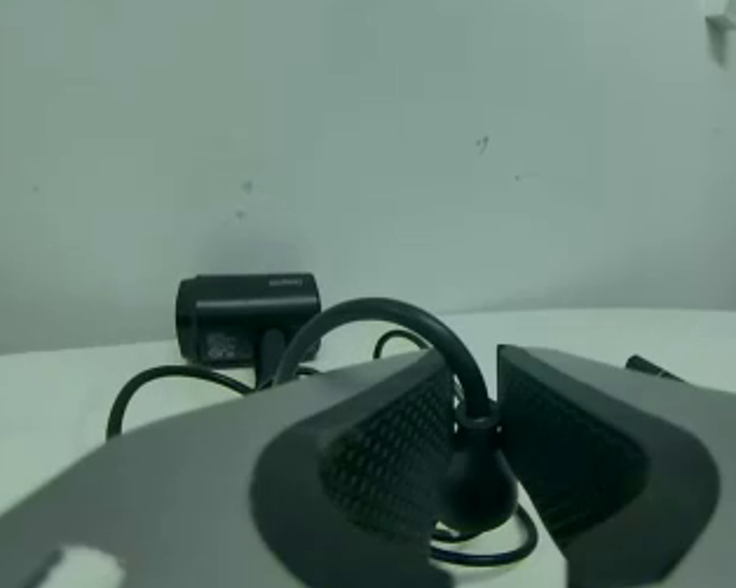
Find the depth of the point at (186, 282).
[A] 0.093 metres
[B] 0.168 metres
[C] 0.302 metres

[C] 0.302 metres

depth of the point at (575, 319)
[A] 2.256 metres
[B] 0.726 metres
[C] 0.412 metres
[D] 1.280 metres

[C] 0.412 metres

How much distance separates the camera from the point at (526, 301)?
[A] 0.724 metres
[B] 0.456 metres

[B] 0.456 metres

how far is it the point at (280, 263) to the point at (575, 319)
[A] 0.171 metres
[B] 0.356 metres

[B] 0.356 metres

